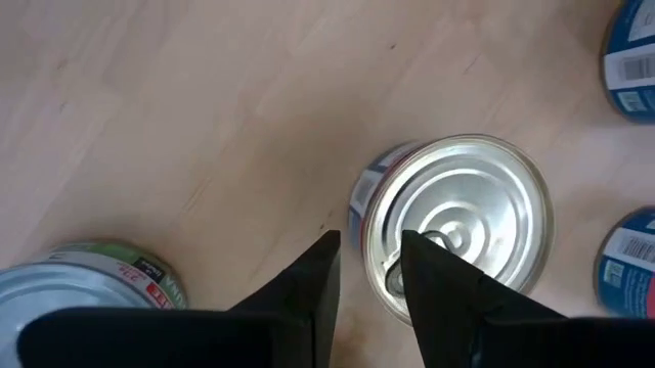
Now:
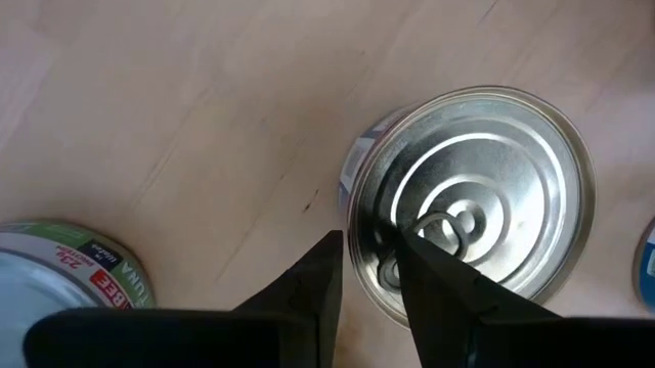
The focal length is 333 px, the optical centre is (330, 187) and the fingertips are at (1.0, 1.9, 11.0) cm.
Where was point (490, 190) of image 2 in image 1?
[474, 214]
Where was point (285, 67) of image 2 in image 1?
[306, 112]
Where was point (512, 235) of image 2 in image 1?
[491, 249]
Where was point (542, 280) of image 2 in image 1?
[516, 286]
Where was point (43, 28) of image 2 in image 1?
[108, 80]
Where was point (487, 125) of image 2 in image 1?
[471, 163]
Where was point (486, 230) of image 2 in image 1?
[471, 245]
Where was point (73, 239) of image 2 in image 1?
[127, 257]
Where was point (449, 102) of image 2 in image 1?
[443, 145]
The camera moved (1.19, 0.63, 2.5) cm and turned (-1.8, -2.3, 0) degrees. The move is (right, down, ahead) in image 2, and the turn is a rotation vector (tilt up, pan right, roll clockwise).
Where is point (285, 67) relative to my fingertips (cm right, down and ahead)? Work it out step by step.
Match in image 1: (306, 112)
Lens distortion: small
Without the rotation = (306, 112) rotated by (1.8, 2.3, 0) degrees = (319, 101)
Disparity in x = 319 - 285 = 34 px
Pixels from centre = 319 - 330 = -11 px
Depth = (focal length * move right - pixels from centre * move ahead) / disparity = (333 * 1.19 - (-11) * 2.5) / 34 = (396.27 - (-27.5)) / 34 = 423.77 / 34 = 12.5 cm
Right of the camera = (x - centre x) * depth / focal length = (285 - 330) * 12.5 / 333 = -1.7 cm
Down from the camera = (y - centre y) * depth / focal length = (67 - 187) * 12.5 / 333 = -4.5 cm
Offset = (right, down, depth) - fingertips = (-1.7, -4.5, 12.5) - (1.0, 1.9, 11.0) = (-2.7, -6.4, 1.5) cm
Between the fingers? no
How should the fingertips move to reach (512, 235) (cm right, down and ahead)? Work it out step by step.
Match in image 1: (491, 249)
Lens distortion: small
Without the rotation = (491, 249) rotated by (1.8, 2.3, 0) degrees = (507, 239)
Disparity in x = 507 - 512 = -5 px, too small to triangulate
Estimated depth: about 10.6 cm
Right of the camera = (x - centre x) * depth / focal length = (512 - 330) * 10.6 / 333 = 5.8 cm
Down from the camera = (y - centre y) * depth / focal length = (235 - 187) * 10.6 / 333 = 1.5 cm
Offset = (right, down, depth) - fingertips = (5.8, 1.5, 10.6) - (1.0, 1.9, 11.0) = (4.8, -0.4, -0.4) cm
Between the fingers? maybe
